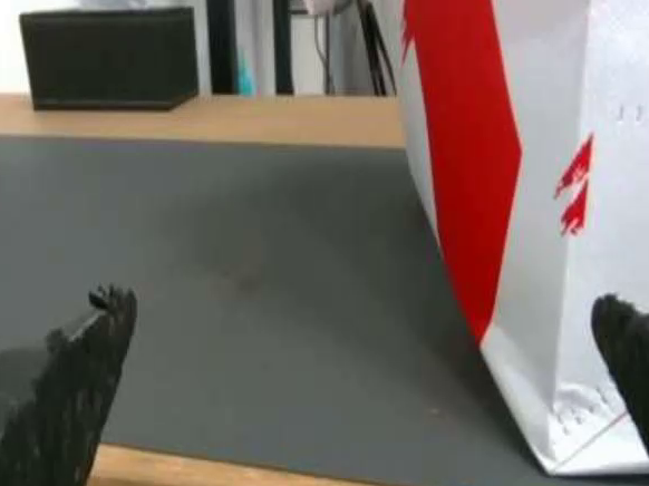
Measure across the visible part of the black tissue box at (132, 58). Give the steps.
Actual size ~ 22.6 cm
Edge pixels: (26, 62), (195, 57)
Apparent size = sqrt((195 - 26)**2 + (62 - 57)**2) = 169 px
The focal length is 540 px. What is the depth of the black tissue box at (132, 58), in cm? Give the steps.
Depth = focal length * actual size / apparent size = 540 * 22.6 / 169 = 72.2 cm
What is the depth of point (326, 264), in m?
0.349
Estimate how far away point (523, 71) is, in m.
0.177
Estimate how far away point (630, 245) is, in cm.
17.9
